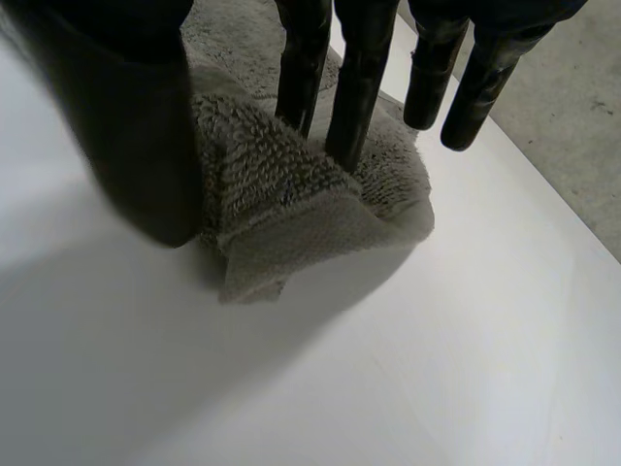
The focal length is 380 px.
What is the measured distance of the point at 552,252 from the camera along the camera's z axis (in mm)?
435

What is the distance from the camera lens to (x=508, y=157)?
0.532 metres

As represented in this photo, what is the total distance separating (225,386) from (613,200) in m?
0.592

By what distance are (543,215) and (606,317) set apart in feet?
0.456

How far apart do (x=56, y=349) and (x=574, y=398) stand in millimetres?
366

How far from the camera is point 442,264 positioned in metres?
0.321

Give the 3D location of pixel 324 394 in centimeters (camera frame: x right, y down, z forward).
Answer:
(0.9, 9.0, 20.8)

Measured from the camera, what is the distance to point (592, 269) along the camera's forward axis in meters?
0.465

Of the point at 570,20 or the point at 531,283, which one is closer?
the point at 531,283

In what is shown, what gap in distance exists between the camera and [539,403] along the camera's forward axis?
285 millimetres

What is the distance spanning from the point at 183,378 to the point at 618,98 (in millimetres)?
613

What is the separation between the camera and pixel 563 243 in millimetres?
469

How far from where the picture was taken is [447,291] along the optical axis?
303mm

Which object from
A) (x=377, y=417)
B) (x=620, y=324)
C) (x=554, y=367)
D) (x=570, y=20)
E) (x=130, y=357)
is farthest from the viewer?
(x=570, y=20)

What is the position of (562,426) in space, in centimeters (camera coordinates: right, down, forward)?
(19.0, 14.6, 28.2)

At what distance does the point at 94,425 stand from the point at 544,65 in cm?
64.3

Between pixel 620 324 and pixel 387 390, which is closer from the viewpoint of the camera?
pixel 387 390

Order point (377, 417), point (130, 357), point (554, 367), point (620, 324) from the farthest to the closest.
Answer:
1. point (620, 324)
2. point (554, 367)
3. point (377, 417)
4. point (130, 357)

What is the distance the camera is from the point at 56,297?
171mm

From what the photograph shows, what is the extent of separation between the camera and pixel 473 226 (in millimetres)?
381

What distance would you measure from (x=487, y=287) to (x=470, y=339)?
66 mm

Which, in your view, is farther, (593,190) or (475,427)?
(593,190)

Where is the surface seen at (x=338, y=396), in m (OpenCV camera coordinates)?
(0.017, 0.092, 0.211)
